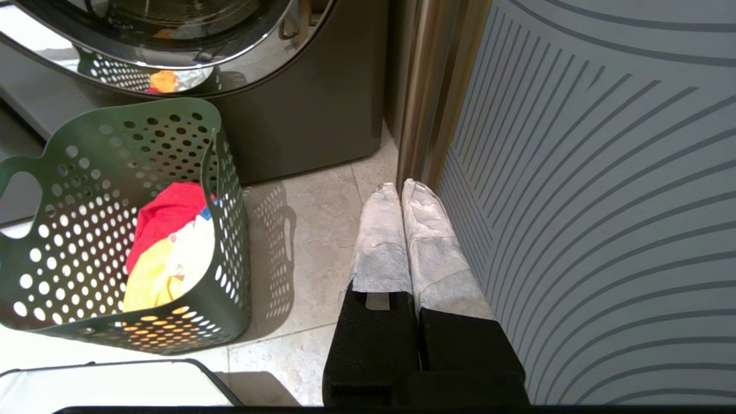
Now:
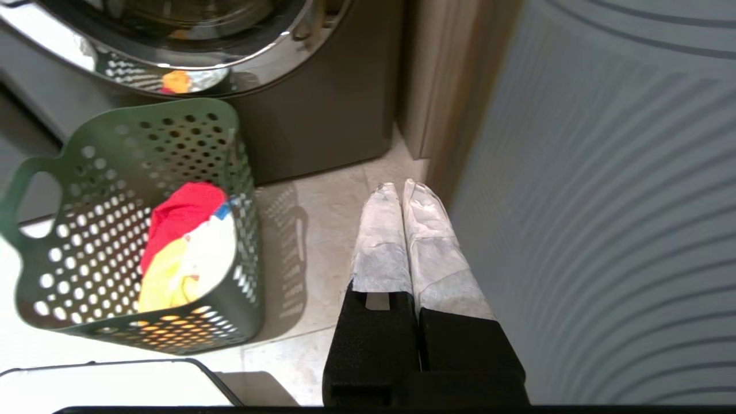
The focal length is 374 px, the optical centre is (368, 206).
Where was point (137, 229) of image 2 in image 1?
[123, 229]
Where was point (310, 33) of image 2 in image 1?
[298, 31]
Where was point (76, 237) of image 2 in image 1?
[58, 237]
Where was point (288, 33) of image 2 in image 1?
[275, 31]
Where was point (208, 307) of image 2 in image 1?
[187, 307]
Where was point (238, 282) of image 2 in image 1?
[220, 282]
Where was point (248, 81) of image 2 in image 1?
[235, 80]
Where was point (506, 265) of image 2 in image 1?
[482, 266]
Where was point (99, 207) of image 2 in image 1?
[83, 207]
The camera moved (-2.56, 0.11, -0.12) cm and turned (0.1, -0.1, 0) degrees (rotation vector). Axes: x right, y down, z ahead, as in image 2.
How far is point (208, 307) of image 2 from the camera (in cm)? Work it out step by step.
In image 1: (187, 307)
Lens distortion: small
Without the rotation = (187, 307) rotated by (-0.1, 0.1, 0) degrees = (188, 308)
Disparity in x = 188 - 208 = -20 px
Pixels from centre = 188 - 368 = -180 px
Depth = (focal length * move right - pixels from centre * move ahead) / disparity = (374 * (-2.56) - (-180) * (-0.12)) / (-20) = (-957.44 - 21.6) / (-20) = -979.04 / (-20) = 49.0 cm
